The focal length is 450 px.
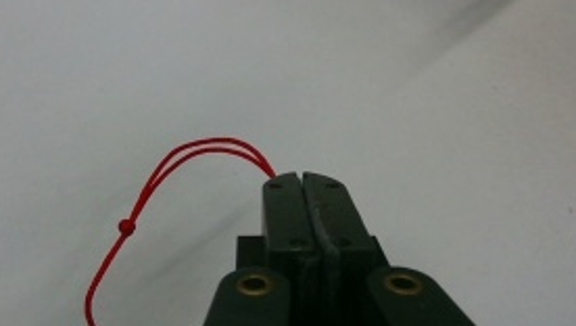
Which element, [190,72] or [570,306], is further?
[190,72]

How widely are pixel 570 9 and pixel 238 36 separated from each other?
16.5 centimetres

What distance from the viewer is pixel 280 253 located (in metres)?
0.081

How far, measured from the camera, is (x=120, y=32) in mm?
206

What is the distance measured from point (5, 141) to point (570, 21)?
0.859 feet

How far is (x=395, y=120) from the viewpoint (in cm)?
18.9

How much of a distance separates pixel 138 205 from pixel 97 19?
103mm

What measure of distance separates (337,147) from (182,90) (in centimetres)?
6.9

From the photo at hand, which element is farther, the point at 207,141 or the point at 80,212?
the point at 207,141

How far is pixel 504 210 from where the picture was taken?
6.69 inches

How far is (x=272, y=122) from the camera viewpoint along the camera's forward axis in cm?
18.5

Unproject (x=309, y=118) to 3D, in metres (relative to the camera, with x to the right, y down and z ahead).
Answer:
(0.009, -0.018, 0.187)

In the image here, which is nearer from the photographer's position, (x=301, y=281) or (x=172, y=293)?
(x=301, y=281)

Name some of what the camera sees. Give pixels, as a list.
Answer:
- red string (130, 228)

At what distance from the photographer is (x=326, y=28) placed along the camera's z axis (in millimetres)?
216

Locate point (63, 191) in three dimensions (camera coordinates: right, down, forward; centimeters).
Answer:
(-8.3, 1.0, 16.2)

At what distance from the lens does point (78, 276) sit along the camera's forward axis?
0.145 metres

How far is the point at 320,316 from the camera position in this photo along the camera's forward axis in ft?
0.266
